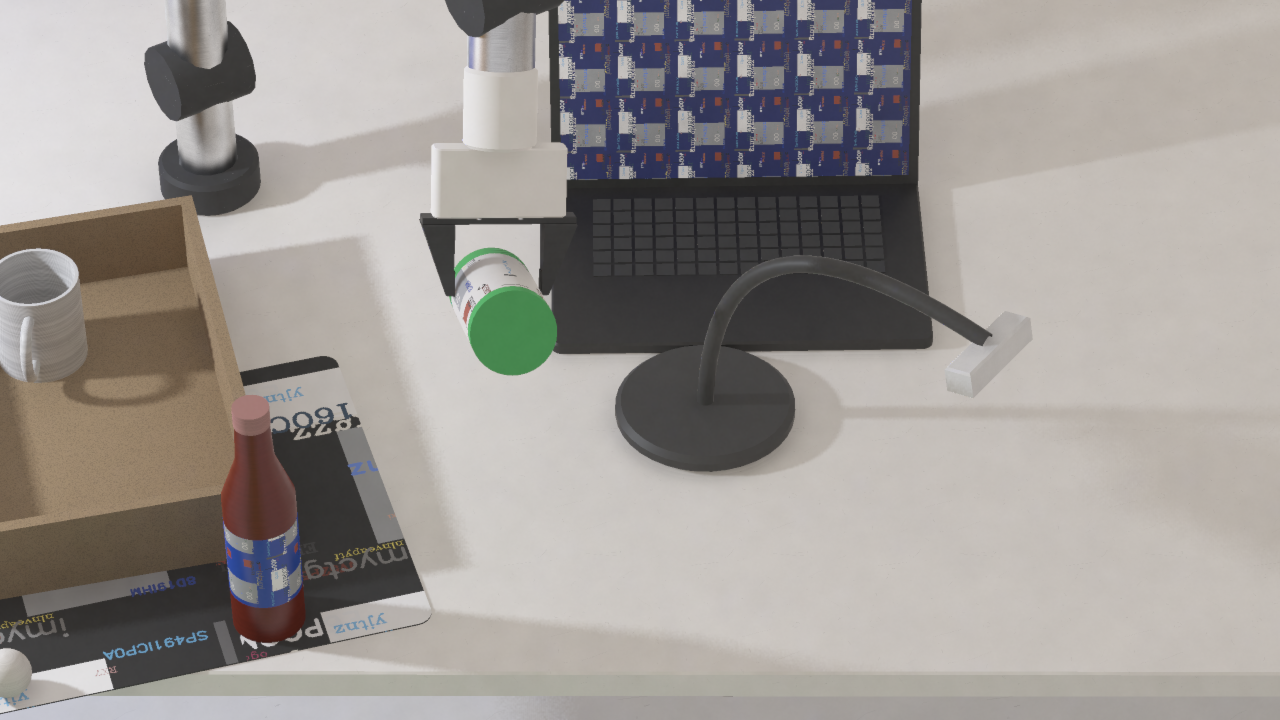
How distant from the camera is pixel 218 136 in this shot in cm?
384.5

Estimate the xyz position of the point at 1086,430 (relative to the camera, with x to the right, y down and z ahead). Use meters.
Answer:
(0.387, 0.061, 3.645)

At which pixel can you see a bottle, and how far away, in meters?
[503, 312], 3.321 meters

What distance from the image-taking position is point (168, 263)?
12.500 feet

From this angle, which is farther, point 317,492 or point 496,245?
point 496,245

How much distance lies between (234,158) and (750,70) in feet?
1.584

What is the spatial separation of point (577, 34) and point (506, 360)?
22.65 inches

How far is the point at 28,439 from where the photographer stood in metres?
3.640

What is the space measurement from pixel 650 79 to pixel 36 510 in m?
0.702

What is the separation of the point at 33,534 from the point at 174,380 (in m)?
0.286

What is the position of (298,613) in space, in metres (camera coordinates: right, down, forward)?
(-0.280, 0.208, 3.451)

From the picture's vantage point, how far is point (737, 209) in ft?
12.673

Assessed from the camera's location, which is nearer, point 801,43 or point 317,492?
point 317,492

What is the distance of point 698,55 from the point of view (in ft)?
12.572

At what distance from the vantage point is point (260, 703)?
4322 millimetres

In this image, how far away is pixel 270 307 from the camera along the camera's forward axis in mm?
3780

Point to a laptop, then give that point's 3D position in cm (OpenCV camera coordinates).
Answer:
[737,171], at (9.0, -17.4, 388.2)

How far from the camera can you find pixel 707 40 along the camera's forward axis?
382.6 centimetres

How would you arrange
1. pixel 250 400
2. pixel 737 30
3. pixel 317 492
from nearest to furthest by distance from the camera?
1. pixel 250 400
2. pixel 317 492
3. pixel 737 30
